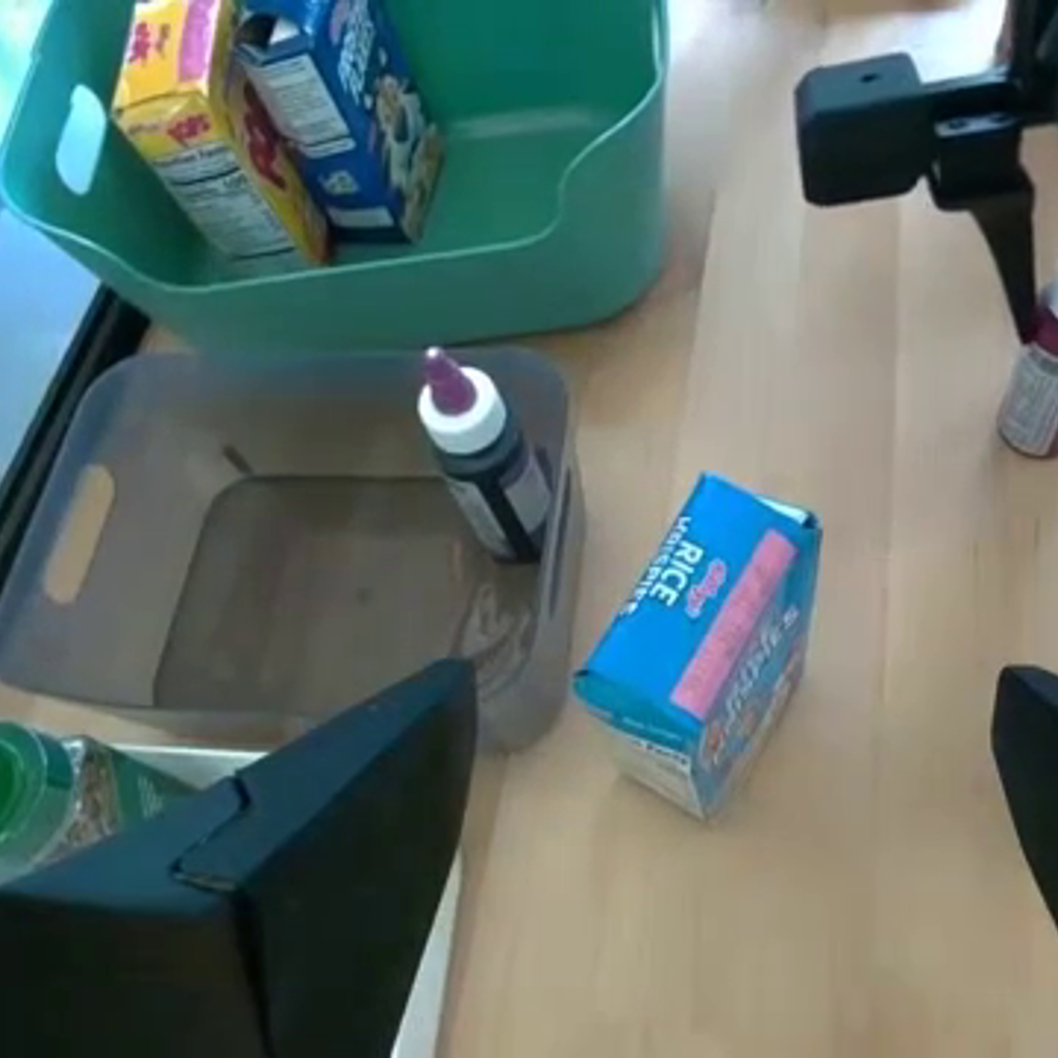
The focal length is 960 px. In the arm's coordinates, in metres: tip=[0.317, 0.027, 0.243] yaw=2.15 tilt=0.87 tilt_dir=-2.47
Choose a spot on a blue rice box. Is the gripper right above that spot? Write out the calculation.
Blue rice box: at (689, 674)
Spot straight below the gripper: (751, 957)
Offset right in the picture ≈ -0.012 m
Offset up in the picture ≈ 0.053 m
Picture right, in the arm's axes = (cos(yaw), sin(yaw)) = (cos(2.15), sin(2.15)) = (-0.547, 0.837)
Picture up, in the arm's axes = (-sin(yaw), cos(yaw)) = (-0.837, -0.547)
Move = offset right · picture right + offset up · picture up = -0.012 · (-0.547, 0.837) + 0.053 · (-0.837, -0.547) = (-0.038, -0.039) m
New position = tip + move = (0.317, 0.027) + (-0.038, -0.039) = (0.279, -0.012) m
Length of the move = √((-0.038)² + (-0.039)²) = 0.054 m
Lined up (within 0.02 m)? 0.054 ≥ 0.02, so no
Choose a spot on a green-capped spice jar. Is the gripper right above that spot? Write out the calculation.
Green-capped spice jar: at (19, 794)
Spot straight below the gripper: (751, 957)
Offset right in the picture ≈ -0.203 m
Offset up in the picture ≈ 0.031 m
Picture right, in the arm's axes = (cos(yaw), sin(yaw)) = (cos(2.15), sin(2.15)) = (-0.547, 0.837)
Picture up, in the arm's axes = (-sin(yaw), cos(yaw)) = (-0.837, -0.547)
Move = offset right · picture right + offset up · picture up = -0.203 · (-0.547, 0.837) + 0.031 · (-0.837, -0.547) = (0.085, -0.187) m
New position = tip + move = (0.317, 0.027) + (0.085, -0.187) = (0.402, -0.160) m
Length of the move = √(0.085² + (-0.187)²) = 0.205 m
Lined up (within 0.02 m)? 0.205 ≥ 0.02, so no
